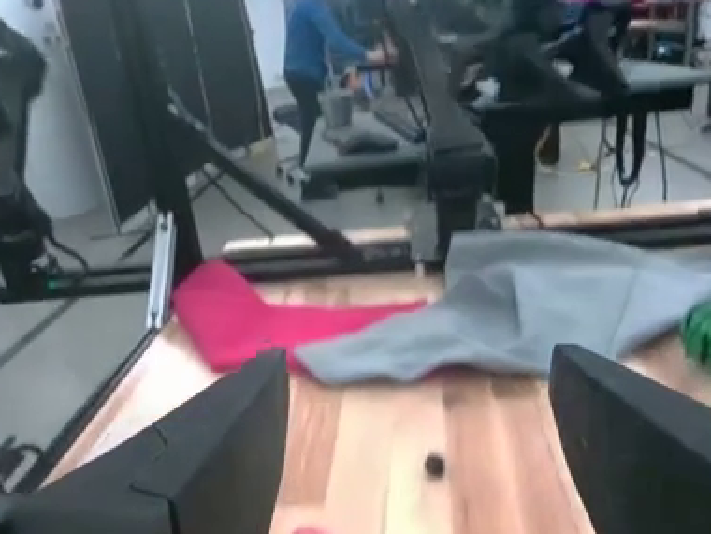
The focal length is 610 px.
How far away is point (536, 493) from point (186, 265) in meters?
0.536

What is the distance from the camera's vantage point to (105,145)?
377.4 cm

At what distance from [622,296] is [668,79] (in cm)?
74.0

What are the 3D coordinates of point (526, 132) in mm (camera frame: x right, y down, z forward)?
(311, -244, 1097)

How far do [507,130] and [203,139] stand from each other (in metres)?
0.579

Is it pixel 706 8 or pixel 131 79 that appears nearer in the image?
pixel 131 79

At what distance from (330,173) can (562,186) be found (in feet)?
8.333

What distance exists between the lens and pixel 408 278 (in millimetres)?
762

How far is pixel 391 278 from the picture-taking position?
2.521 ft

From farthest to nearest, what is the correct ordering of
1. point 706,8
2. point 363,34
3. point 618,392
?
point 706,8
point 363,34
point 618,392

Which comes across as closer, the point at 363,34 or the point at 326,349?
the point at 326,349

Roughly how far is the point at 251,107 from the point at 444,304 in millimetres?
4611

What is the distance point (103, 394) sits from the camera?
59.3 centimetres

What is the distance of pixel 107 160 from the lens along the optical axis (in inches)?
150.08

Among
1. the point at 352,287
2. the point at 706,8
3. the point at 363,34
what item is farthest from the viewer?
the point at 706,8

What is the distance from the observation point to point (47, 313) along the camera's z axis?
10.146ft

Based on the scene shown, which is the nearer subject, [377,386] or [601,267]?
[377,386]

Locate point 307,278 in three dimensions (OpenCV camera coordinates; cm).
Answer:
(-6.2, 1.5, 80.2)

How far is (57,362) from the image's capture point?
8.455 ft

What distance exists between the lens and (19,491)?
1.550 ft

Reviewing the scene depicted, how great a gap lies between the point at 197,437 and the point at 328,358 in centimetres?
51.1

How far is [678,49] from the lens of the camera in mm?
4798

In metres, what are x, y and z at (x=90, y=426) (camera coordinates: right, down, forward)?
(-0.238, 0.143, 0.549)
